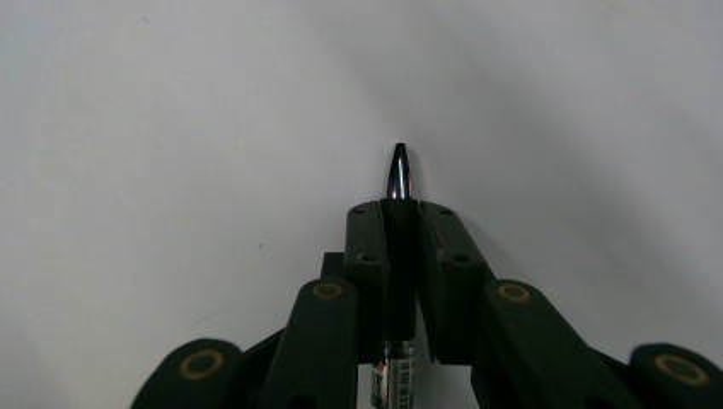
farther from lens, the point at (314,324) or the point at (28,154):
the point at (28,154)
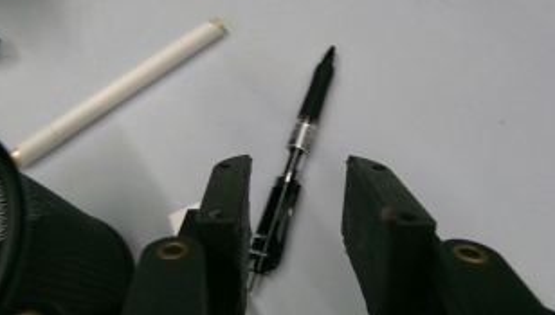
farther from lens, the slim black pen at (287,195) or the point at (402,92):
the point at (402,92)
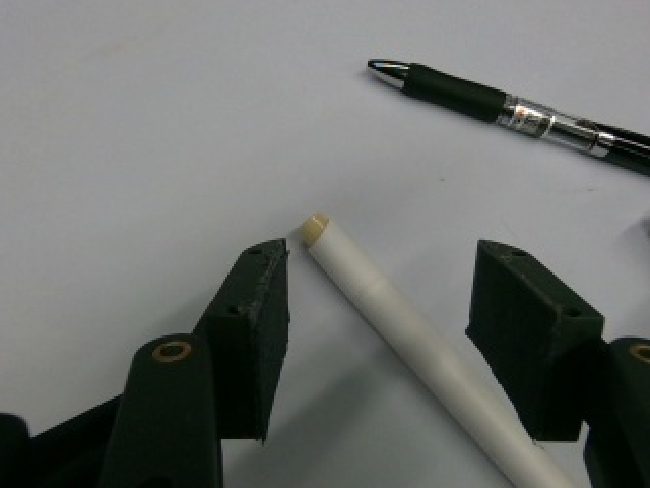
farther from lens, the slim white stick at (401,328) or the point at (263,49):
the point at (263,49)
